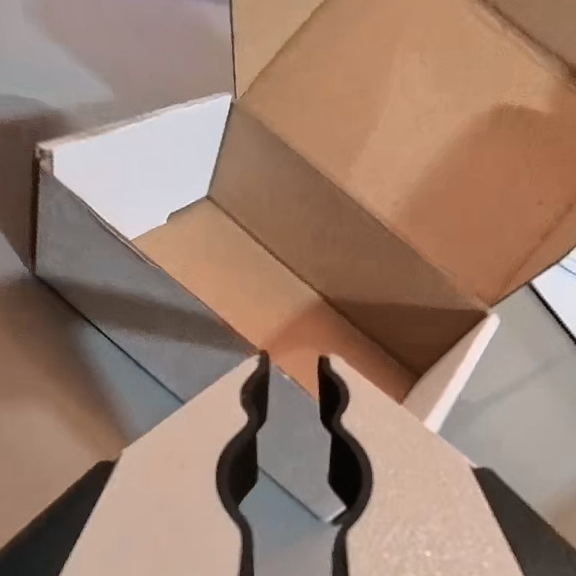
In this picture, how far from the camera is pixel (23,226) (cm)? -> 23.6 cm
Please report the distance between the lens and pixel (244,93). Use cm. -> 26.4 cm
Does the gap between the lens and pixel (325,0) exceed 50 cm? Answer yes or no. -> No
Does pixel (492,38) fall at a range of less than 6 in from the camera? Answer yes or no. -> No
